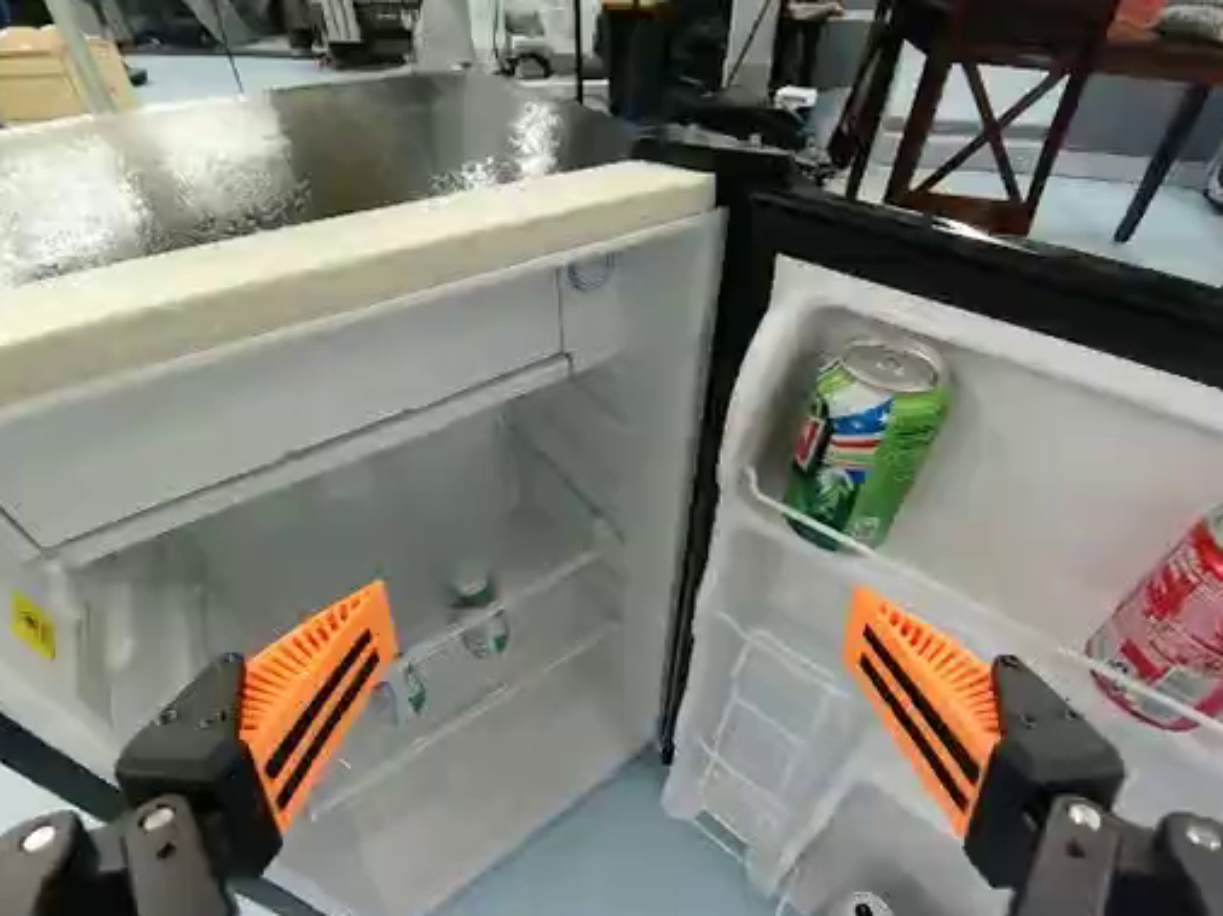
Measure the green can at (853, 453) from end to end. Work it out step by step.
Physical span ~ 10.6 cm
Endpoints: (822, 521), (907, 339)
Span in pixels = sqrt((907 - 822)**2 + (521 - 339)**2) = 201 px
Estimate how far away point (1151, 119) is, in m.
2.678
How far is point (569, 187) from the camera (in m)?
0.304
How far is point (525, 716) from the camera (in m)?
0.732
